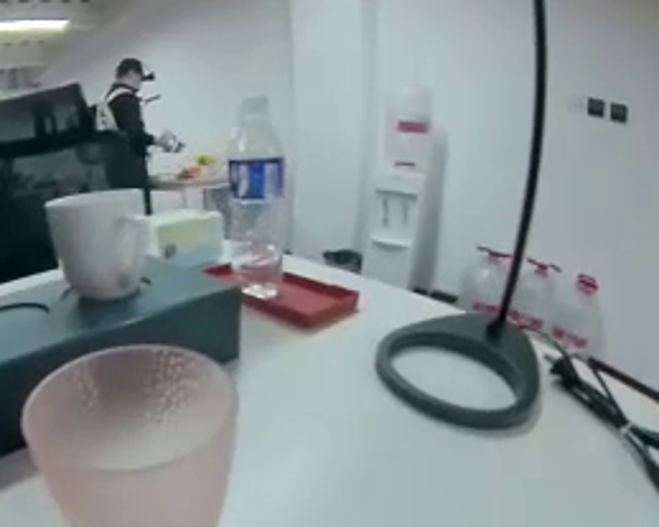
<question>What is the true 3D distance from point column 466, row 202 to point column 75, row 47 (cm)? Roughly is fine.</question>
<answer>Around 465 cm.</answer>
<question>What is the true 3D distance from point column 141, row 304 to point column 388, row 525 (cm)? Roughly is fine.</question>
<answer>Around 22 cm.</answer>
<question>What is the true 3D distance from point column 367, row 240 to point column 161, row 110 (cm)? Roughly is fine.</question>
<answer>Around 255 cm.</answer>
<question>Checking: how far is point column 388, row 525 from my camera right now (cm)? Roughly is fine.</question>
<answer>Around 19 cm.</answer>
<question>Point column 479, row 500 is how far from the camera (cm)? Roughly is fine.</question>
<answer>Around 22 cm.</answer>
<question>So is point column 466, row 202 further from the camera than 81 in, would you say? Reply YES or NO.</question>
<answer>YES.</answer>
